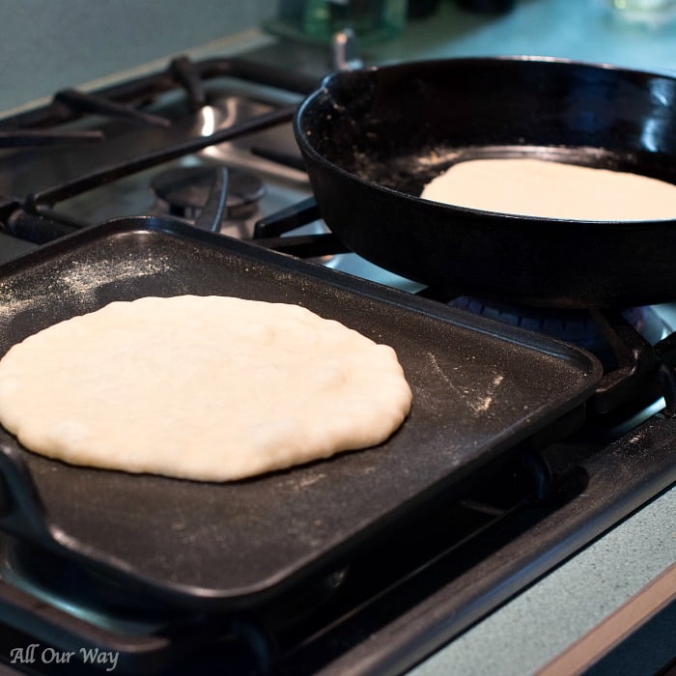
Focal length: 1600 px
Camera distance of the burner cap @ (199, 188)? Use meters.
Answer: 0.999 meters
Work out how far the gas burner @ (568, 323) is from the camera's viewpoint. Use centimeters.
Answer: 85.5 centimeters
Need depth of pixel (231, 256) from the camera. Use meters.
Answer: 0.838 meters
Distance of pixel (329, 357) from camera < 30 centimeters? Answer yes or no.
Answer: No
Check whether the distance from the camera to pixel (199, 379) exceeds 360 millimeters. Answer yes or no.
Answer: Yes
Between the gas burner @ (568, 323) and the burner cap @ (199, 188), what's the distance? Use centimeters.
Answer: 26.8 centimeters
